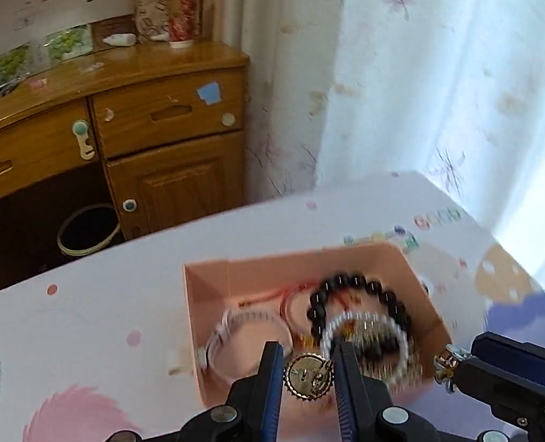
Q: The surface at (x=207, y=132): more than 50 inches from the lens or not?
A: No
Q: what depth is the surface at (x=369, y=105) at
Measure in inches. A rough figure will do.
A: 17 inches
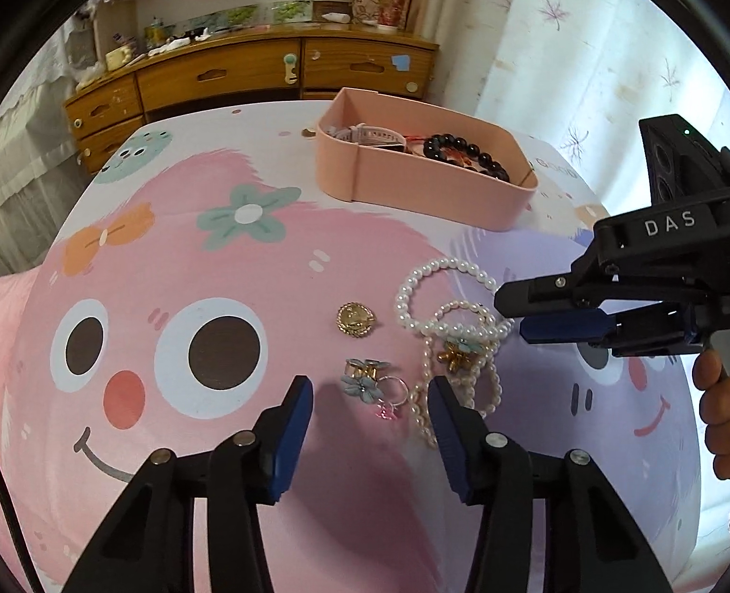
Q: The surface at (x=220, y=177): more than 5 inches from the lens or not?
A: Yes
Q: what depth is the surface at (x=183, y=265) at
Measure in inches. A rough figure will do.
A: 6 inches
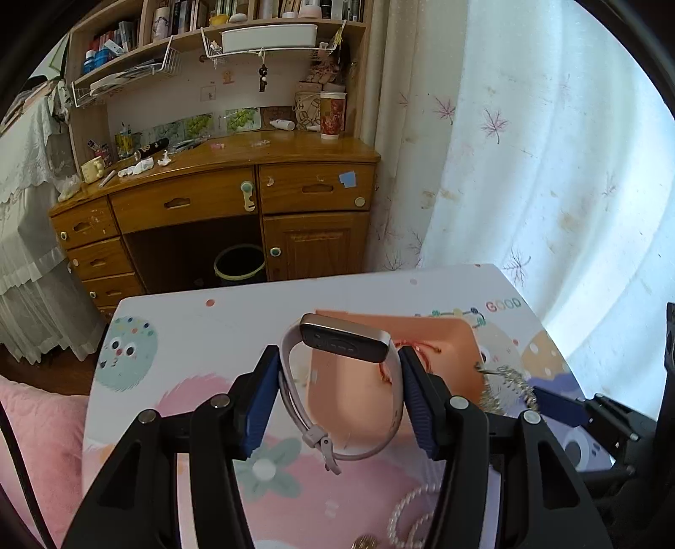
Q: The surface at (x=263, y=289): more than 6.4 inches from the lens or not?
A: Yes
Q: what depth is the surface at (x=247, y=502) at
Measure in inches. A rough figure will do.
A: 6 inches
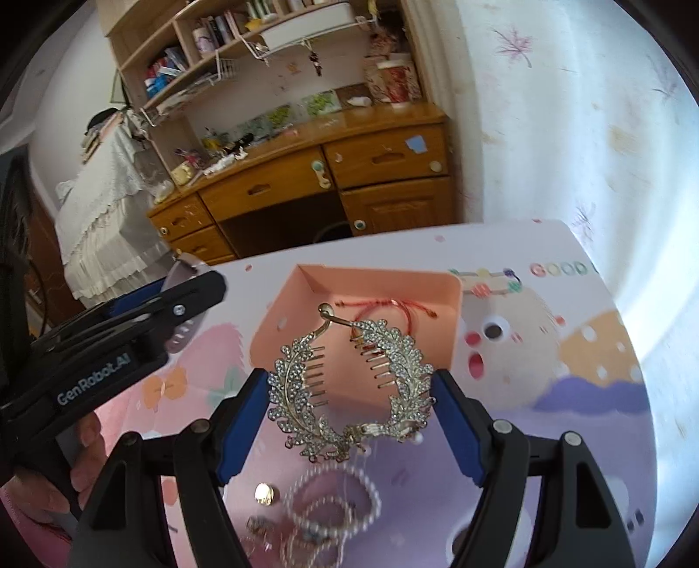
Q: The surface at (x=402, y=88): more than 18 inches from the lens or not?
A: Yes
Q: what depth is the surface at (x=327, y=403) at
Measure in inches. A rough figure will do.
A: 9 inches
